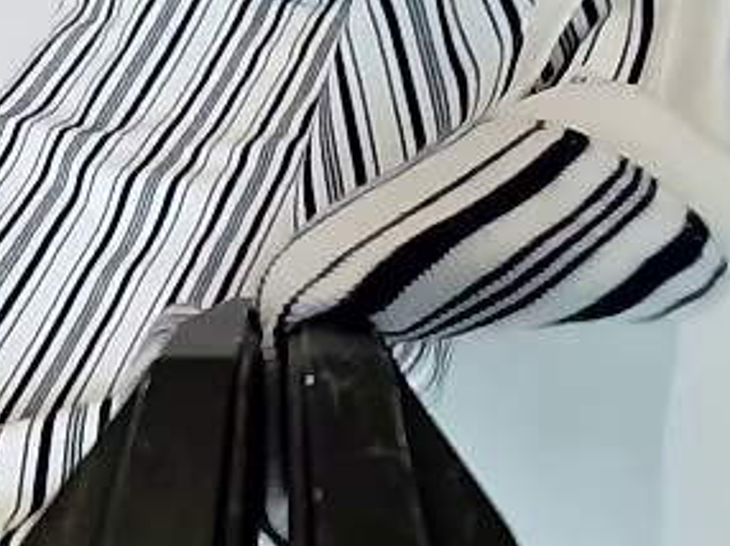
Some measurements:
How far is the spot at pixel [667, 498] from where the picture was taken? 8.3 inches
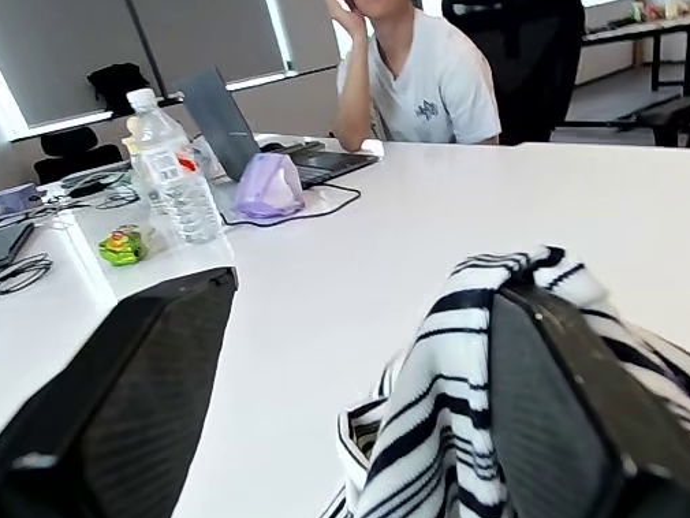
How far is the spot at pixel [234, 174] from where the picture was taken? 35.9 inches
